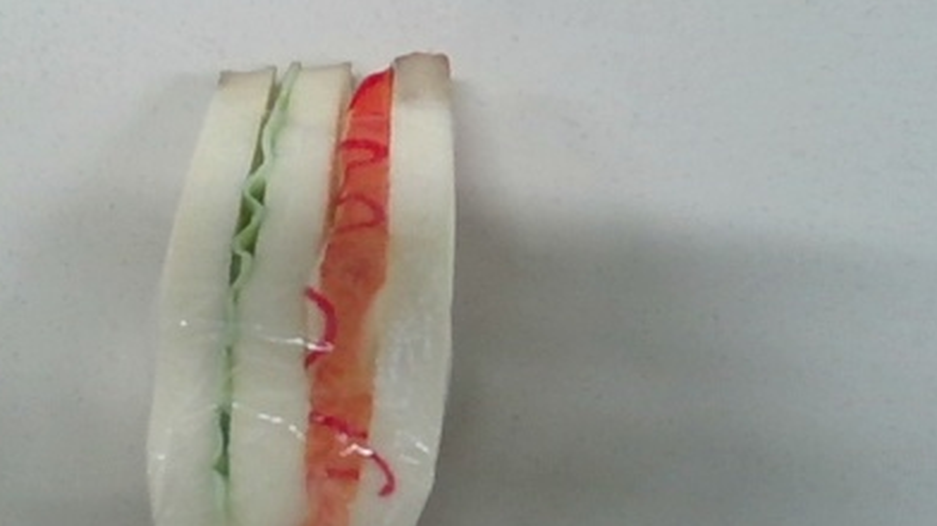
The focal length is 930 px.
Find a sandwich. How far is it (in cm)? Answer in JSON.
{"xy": [299, 376], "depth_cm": 13.3}
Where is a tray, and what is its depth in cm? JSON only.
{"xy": [778, 206], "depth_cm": 20.9}
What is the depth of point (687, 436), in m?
0.22
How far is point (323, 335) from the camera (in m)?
0.14
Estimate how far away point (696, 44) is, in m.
0.20
